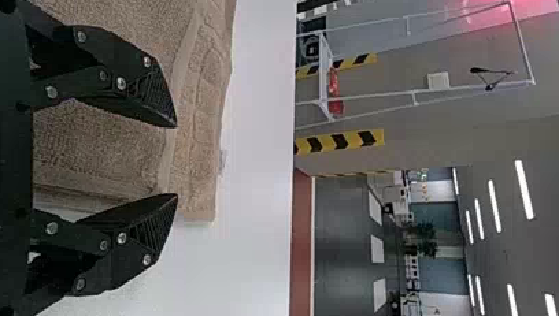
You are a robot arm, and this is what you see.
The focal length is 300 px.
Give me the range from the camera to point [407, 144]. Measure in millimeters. about 2062 mm
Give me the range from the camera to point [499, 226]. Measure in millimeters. about 6772 mm
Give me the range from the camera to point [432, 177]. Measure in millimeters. about 11617 mm
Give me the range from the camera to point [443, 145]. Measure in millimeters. about 2063 mm
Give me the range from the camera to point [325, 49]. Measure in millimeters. about 2068 mm
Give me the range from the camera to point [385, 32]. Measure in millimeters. about 2231 mm
